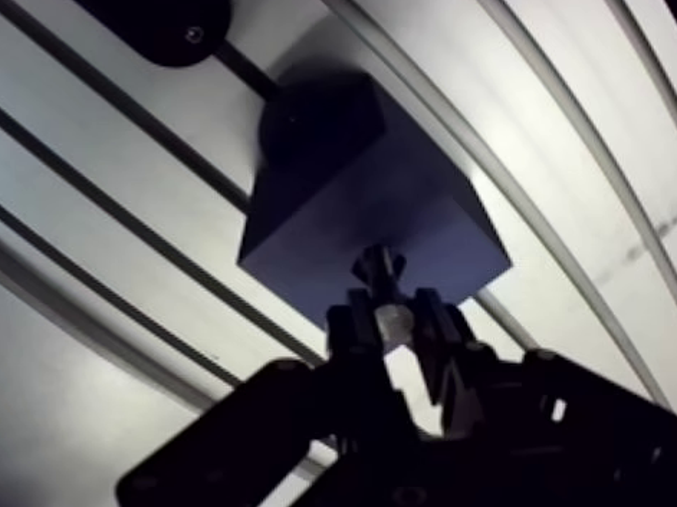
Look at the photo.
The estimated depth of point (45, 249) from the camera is 27.8 cm.
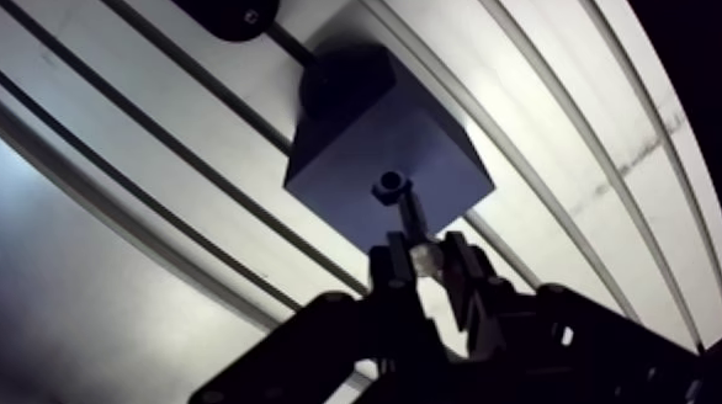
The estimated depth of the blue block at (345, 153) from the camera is 21.6 cm.
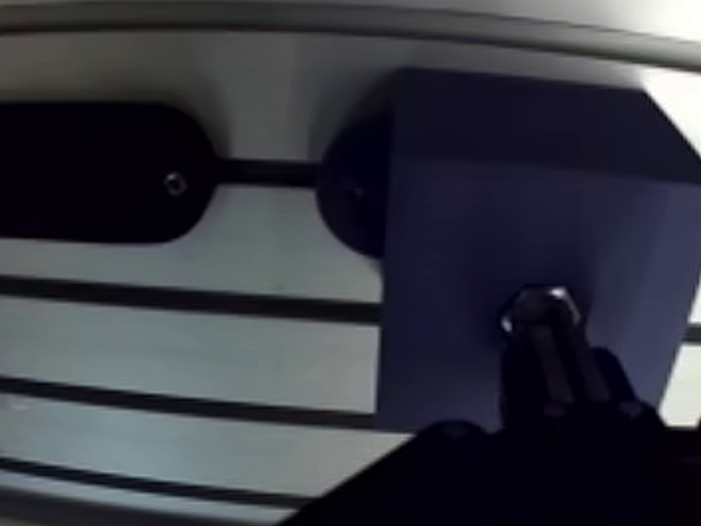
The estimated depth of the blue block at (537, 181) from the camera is 15.7 cm.
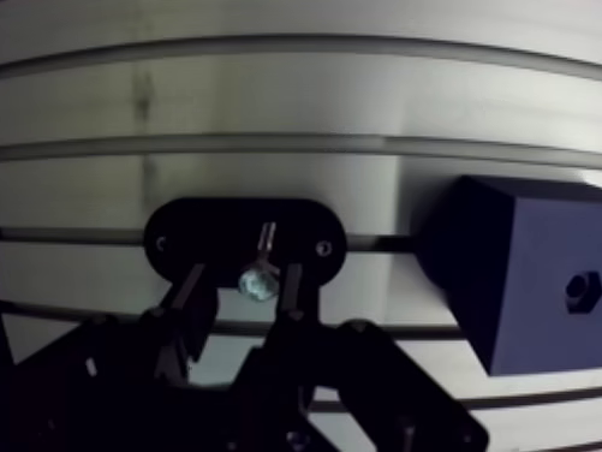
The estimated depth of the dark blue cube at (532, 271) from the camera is 15.8 cm.
